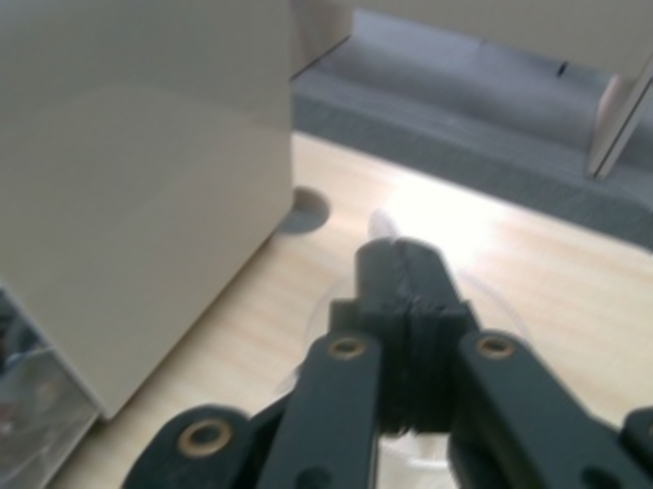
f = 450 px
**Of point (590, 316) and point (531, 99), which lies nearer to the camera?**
point (590, 316)

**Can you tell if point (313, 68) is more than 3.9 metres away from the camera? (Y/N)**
N

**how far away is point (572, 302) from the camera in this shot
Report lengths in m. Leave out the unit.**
0.262

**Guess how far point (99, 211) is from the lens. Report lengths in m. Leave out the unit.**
0.143

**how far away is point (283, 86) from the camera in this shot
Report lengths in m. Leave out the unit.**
0.216

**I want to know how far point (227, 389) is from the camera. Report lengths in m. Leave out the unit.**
0.220

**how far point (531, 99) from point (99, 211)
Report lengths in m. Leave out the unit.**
1.925

